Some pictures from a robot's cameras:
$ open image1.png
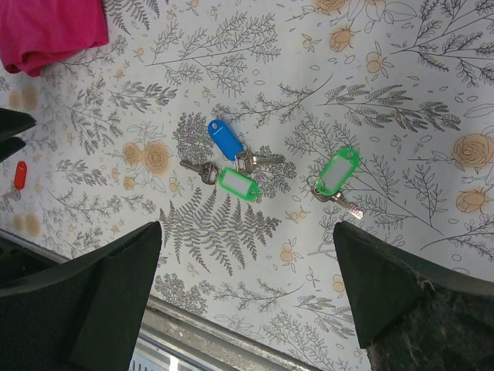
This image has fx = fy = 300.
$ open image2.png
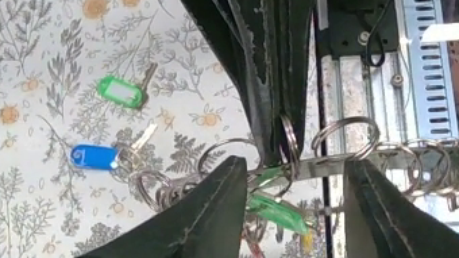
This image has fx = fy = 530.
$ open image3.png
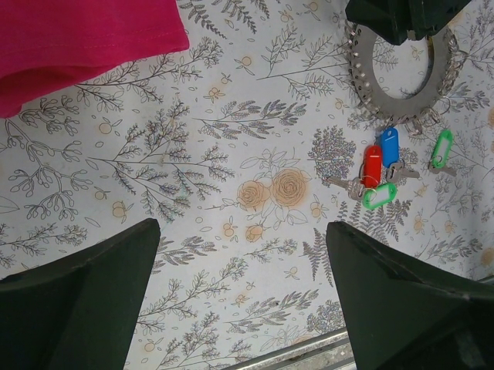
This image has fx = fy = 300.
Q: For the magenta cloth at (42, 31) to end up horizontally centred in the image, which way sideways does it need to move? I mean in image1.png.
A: Right.
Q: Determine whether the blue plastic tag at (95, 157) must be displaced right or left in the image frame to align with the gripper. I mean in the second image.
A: Right.
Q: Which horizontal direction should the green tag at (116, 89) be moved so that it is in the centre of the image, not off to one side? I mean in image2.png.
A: Right.
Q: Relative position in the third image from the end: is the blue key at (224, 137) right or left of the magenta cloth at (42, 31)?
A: Right.
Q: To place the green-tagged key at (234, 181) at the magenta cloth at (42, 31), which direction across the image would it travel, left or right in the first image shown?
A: Left.
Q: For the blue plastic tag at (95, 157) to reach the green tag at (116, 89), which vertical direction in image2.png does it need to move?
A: Up.
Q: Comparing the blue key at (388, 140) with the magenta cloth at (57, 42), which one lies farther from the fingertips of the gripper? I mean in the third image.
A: The blue key.
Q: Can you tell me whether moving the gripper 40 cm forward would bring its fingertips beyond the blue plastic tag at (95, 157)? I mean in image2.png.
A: Yes.
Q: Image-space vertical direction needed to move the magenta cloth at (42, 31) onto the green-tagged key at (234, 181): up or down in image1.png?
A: Down.
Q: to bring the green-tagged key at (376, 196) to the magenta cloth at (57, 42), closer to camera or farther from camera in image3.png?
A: Closer.
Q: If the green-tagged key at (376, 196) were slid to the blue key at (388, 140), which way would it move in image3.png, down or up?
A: Up.
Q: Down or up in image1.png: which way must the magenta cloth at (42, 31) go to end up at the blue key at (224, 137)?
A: Down.
